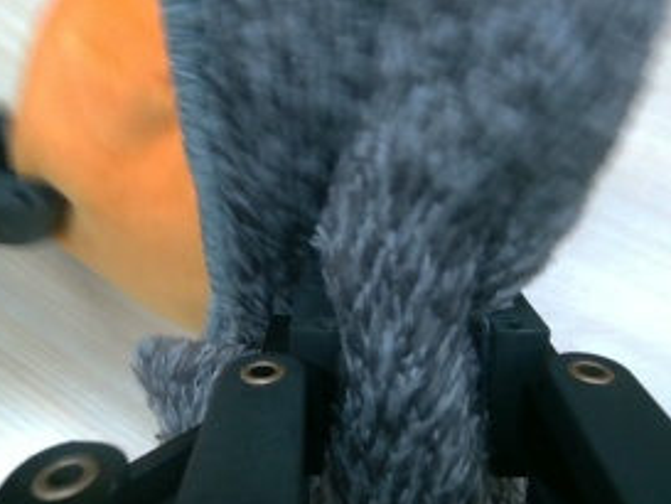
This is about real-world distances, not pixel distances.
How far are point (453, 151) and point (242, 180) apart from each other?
34 mm

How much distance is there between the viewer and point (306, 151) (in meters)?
0.081

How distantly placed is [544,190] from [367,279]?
26mm

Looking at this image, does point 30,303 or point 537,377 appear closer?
point 537,377

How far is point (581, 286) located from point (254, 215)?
0.488ft

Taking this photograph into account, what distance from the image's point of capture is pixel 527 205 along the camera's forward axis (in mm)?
71

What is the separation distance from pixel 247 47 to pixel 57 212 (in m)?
0.071

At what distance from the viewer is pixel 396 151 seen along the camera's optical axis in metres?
0.069

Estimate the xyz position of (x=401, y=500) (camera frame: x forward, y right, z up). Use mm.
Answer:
(69, 9, -32)

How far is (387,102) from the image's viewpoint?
7.1cm

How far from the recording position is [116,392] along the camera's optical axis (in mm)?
181

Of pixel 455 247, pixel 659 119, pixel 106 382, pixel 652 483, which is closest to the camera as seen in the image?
pixel 652 483

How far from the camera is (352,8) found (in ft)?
0.237

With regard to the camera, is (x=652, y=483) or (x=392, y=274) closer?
(x=652, y=483)

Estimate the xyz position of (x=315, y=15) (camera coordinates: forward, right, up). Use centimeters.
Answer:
(7.3, -0.3, 3.2)

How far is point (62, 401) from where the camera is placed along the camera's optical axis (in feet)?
0.591

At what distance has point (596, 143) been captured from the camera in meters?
0.069

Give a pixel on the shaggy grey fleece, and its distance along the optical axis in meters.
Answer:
[419,106], 0.068 meters
